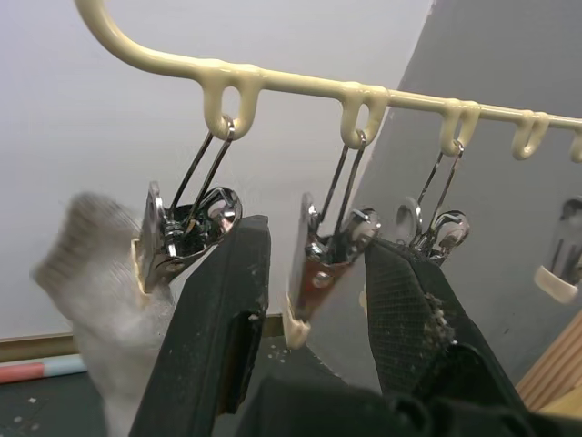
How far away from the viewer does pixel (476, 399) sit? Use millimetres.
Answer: 60 millimetres
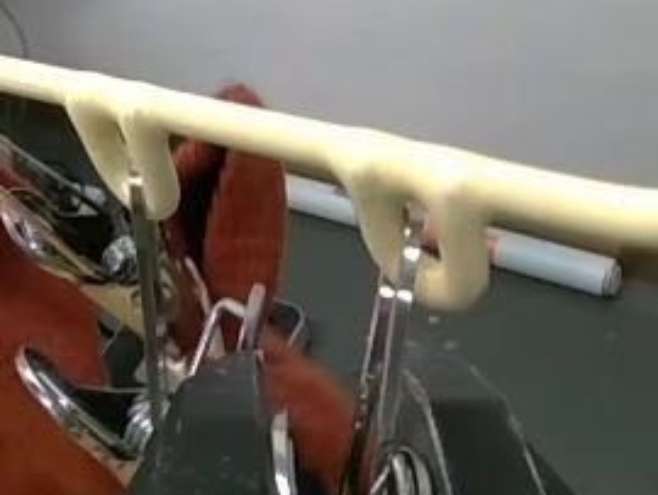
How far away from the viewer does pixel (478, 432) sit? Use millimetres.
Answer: 77 millimetres
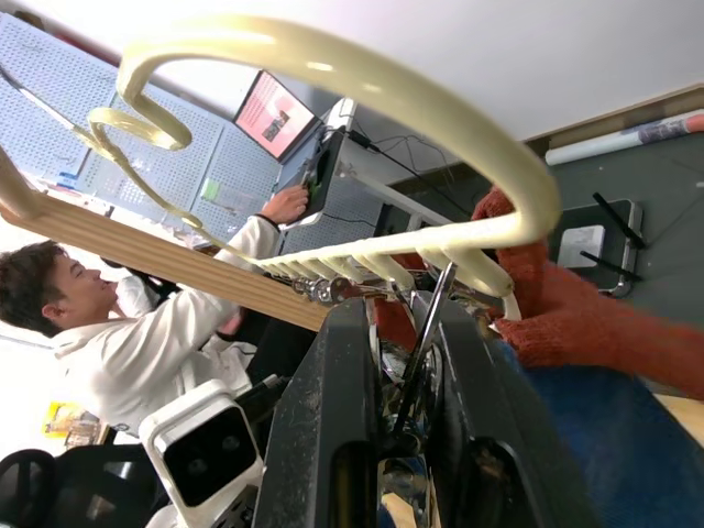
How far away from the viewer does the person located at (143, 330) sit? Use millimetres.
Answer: 886 millimetres
